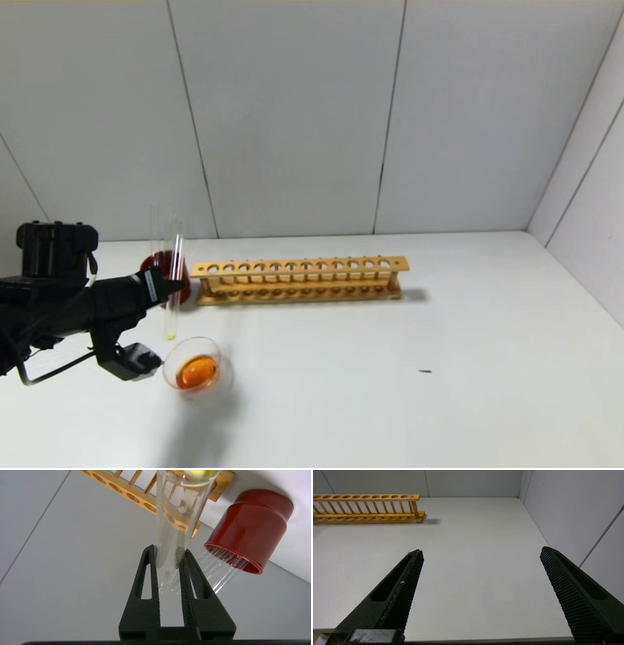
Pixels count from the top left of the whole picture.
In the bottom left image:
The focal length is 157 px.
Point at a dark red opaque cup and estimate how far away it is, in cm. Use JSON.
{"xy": [250, 530], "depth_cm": 18.1}
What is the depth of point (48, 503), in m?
0.452
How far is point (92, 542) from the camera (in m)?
0.437
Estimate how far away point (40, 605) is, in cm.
44.7
